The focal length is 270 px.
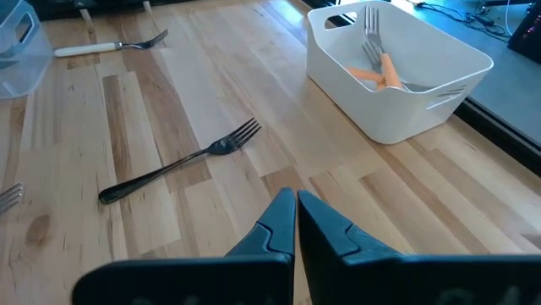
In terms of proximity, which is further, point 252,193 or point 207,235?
point 252,193

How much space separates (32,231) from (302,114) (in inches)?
11.53

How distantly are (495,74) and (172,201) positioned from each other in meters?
2.563

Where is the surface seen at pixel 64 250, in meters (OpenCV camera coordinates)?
(-0.175, 0.081, 0.226)

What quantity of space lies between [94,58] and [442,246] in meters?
0.509

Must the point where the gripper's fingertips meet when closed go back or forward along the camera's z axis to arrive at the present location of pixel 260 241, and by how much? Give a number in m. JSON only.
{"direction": "back", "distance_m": 0.045}

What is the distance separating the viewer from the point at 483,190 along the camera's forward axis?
283mm

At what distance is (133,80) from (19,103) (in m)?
0.136

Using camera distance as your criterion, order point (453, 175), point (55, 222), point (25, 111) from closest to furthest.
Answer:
point (55, 222) < point (453, 175) < point (25, 111)

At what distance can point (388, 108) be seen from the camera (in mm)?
278

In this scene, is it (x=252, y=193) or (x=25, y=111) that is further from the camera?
(x=25, y=111)

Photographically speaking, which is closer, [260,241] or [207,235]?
[260,241]

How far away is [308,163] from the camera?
0.298m

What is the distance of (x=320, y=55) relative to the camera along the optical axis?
0.350 m

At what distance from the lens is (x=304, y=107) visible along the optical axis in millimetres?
359

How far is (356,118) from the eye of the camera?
1.075ft

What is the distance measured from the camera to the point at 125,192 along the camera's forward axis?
0.859 feet

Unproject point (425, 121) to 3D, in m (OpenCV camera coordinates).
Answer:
(0.170, -0.035, 0.310)

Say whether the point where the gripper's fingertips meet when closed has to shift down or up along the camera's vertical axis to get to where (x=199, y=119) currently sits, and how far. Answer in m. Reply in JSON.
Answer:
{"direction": "up", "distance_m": 0.060}

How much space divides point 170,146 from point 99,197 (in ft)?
0.276

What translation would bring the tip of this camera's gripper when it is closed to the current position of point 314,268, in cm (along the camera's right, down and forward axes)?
(0.0, 1.3, -3.4)

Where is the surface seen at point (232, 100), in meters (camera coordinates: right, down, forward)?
(-0.056, -0.069, 0.362)

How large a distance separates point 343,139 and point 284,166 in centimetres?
8.2

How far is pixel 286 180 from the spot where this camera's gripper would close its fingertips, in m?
0.173

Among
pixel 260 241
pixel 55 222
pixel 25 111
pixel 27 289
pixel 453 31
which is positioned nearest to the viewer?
pixel 260 241

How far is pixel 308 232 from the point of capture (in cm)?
7.9

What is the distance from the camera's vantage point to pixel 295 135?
324mm
